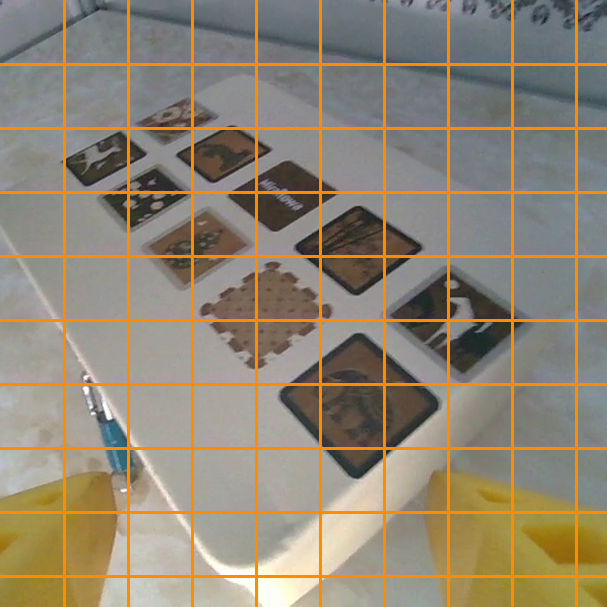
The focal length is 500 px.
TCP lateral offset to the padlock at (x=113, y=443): left by 2.9 inches
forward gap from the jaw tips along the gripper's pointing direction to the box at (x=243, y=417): 2.6 inches
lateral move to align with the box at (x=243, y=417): left by 0.3 inches
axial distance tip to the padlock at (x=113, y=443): 4.6 inches
